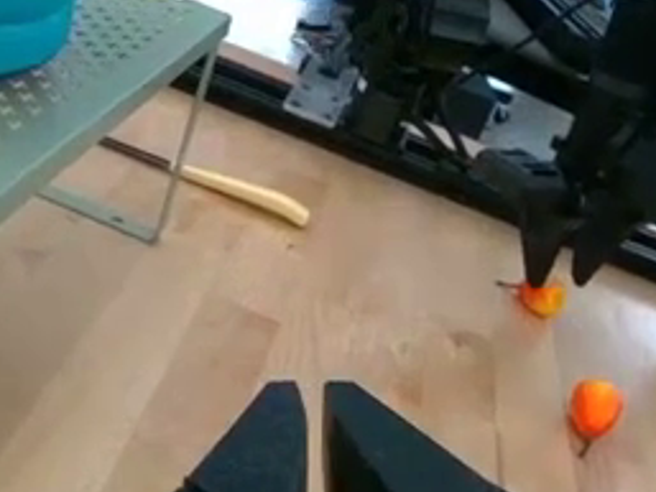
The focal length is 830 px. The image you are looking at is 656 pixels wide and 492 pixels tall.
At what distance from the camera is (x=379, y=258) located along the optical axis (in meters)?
0.620

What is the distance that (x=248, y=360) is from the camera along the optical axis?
0.463 metres

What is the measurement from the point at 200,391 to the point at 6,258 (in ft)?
0.458

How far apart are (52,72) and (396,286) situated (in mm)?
331

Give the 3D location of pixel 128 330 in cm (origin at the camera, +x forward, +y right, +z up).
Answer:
(44.5, -11.0, -4.6)

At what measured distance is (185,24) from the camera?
1.390ft

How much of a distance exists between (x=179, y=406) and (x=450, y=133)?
1.597 ft

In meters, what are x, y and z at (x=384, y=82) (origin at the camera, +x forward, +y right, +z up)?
(0.742, 0.047, 0.143)

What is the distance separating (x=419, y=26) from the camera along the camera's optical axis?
692 mm

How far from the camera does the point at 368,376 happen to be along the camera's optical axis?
49.2 centimetres

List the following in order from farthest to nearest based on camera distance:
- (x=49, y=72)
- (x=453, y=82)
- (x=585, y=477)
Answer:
(x=453, y=82) → (x=585, y=477) → (x=49, y=72)

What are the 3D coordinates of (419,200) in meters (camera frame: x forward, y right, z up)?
(0.739, 0.078, 0.040)

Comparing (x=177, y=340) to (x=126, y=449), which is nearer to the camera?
(x=126, y=449)

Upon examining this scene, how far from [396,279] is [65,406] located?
287mm

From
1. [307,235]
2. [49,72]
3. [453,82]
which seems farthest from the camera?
[453,82]

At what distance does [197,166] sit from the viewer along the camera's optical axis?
0.637 metres

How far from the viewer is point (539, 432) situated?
51.0cm

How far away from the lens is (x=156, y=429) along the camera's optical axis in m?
0.390

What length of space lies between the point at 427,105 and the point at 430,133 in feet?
0.157

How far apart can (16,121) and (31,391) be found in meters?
0.158

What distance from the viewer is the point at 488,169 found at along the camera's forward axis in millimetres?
542

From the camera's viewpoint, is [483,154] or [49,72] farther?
[483,154]

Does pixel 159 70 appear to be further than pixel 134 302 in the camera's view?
No
